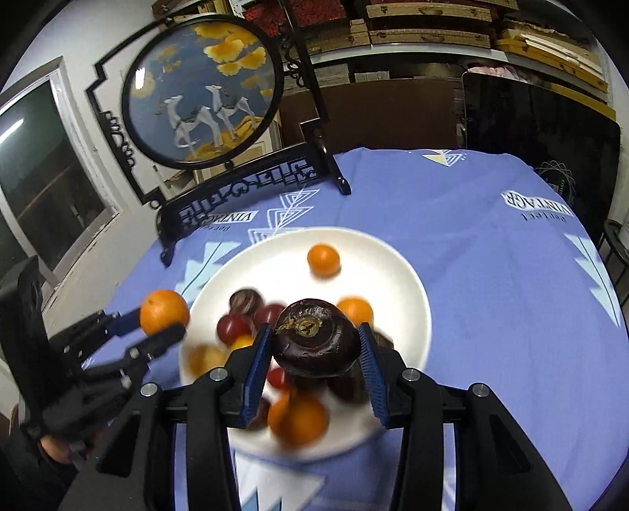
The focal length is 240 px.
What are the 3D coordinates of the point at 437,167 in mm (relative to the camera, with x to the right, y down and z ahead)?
(241, -199, 412)

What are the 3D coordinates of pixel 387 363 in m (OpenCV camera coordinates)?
(0.027, 0.037, 0.087)

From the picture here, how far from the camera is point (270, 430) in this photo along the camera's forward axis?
5.99 inches

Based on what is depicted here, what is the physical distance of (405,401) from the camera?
2.68 inches

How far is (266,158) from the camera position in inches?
16.29

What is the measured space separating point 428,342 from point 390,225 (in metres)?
0.20

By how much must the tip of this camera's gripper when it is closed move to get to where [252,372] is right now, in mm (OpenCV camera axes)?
(-25, 3, -46)

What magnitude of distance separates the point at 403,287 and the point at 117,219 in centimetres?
139.6

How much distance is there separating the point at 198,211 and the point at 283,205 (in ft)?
0.59

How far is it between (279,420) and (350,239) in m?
0.20

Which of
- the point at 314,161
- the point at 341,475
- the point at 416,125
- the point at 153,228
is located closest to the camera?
the point at 341,475

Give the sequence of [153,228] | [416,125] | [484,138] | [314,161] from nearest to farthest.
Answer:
[314,161]
[484,138]
[416,125]
[153,228]

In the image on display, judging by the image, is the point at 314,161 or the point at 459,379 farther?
the point at 314,161

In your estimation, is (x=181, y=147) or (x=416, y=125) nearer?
(x=181, y=147)

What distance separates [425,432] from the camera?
0.05 m

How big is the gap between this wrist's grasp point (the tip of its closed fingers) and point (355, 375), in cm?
6.5

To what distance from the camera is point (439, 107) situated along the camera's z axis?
2.503 feet

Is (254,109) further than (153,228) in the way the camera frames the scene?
No

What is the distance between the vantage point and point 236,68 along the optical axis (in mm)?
285

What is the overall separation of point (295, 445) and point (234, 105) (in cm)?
46.8

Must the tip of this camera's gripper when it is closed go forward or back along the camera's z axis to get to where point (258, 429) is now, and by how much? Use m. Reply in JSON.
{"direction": "forward", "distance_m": 0.033}

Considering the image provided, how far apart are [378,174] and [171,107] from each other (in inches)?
16.21

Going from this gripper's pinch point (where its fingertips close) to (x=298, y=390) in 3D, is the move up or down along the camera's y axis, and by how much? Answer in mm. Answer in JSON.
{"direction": "down", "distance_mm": 56}

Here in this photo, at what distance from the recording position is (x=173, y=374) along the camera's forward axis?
0.787 feet

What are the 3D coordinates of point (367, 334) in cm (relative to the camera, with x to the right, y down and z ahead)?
(2.4, 3.1, 10.8)

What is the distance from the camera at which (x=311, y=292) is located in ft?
0.90

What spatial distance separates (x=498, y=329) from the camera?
183 mm
